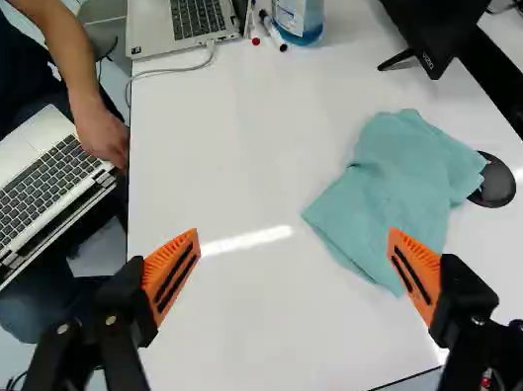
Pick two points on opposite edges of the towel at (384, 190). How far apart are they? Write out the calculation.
Real size ≈ 15.1 cm
Endpoints: (347, 164), (446, 234)
Apparent size = √((446 - 347)² + (234 - 164)²) = 121 px
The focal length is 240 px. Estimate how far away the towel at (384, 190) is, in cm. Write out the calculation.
Distance = focal length · real size / apparent size = 240 · 15.1 / 121 = 30.0 cm
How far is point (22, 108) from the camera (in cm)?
54.1
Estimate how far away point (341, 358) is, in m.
0.258
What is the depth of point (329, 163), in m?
0.357
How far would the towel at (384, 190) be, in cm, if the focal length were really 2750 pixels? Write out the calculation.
Distance = focal length · real size / apparent size = 2750 · 15.1 / 121 = 343.2 cm
